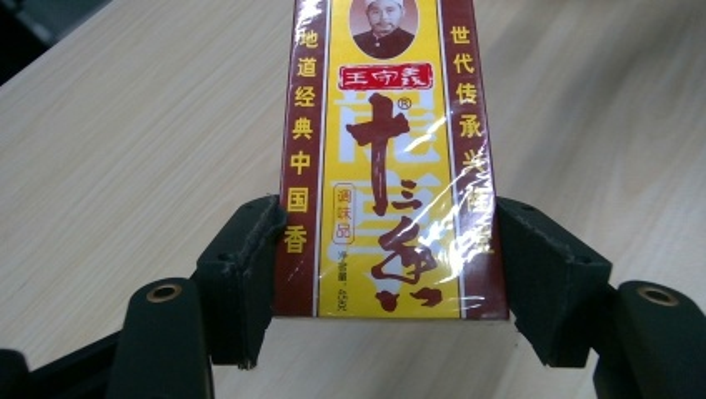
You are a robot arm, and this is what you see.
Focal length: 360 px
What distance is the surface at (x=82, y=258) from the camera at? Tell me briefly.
The surface at (x=82, y=258) appears at a camera distance of 9.0 inches.
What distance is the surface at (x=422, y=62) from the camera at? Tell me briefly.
The surface at (x=422, y=62) appears at a camera distance of 3.8 inches.
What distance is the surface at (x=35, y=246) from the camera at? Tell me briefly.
The surface at (x=35, y=246) appears at a camera distance of 9.6 inches.
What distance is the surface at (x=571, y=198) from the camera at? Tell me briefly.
The surface at (x=571, y=198) appears at a camera distance of 7.0 inches.
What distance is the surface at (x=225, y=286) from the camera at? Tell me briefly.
The surface at (x=225, y=286) appears at a camera distance of 2.5 inches.
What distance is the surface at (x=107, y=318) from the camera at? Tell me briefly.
The surface at (x=107, y=318) appears at a camera distance of 8.0 inches.
